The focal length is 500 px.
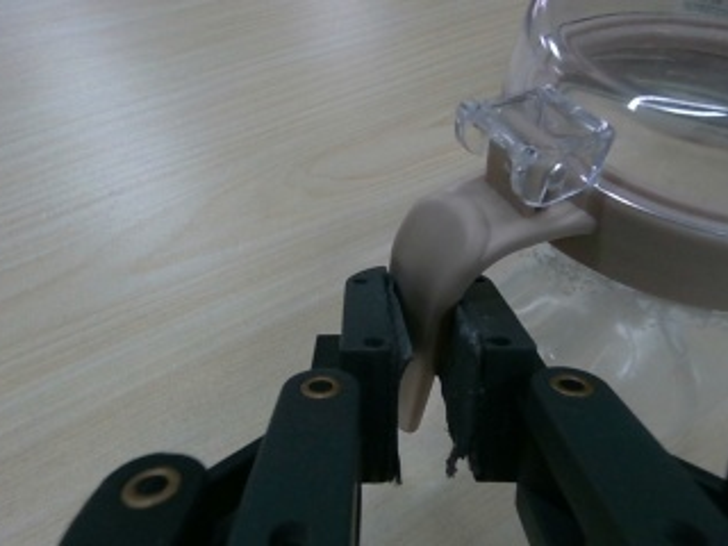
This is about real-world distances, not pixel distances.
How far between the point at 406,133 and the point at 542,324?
0.129 m

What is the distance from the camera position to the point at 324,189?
22.7 centimetres

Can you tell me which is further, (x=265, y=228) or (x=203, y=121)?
(x=203, y=121)

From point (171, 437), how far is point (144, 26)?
0.315m

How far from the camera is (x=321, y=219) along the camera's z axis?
214mm

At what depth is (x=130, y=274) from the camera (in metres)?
0.196

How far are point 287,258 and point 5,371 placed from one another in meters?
0.103

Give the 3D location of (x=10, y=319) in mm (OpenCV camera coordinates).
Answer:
(-129, 17, 182)

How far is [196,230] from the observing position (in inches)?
8.33

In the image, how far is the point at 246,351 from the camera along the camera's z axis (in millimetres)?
172

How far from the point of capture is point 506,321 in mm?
84

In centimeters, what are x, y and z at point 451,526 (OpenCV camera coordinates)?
(2.4, 6.9, 13.3)

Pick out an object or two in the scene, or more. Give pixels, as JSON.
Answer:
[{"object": "clear clasp", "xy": [538, 142]}]

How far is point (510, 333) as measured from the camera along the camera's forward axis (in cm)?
8.0

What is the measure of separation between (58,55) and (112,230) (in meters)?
0.187

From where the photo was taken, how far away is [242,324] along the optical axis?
17.9cm

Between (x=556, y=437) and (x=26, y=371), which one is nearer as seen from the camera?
(x=556, y=437)

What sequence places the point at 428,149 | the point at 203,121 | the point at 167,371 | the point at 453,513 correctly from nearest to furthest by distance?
the point at 453,513
the point at 167,371
the point at 428,149
the point at 203,121
